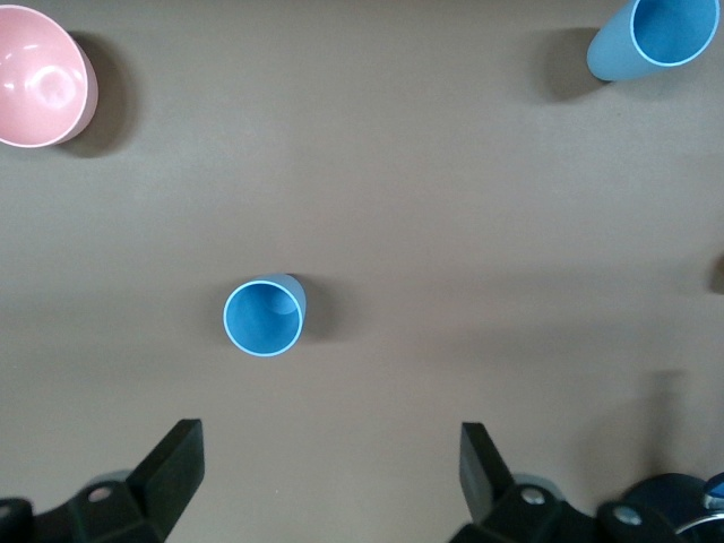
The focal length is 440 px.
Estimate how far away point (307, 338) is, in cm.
54.9
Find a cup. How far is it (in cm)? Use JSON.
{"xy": [265, 310], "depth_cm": 51.4}
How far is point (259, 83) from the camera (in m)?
0.494
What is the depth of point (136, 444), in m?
0.577
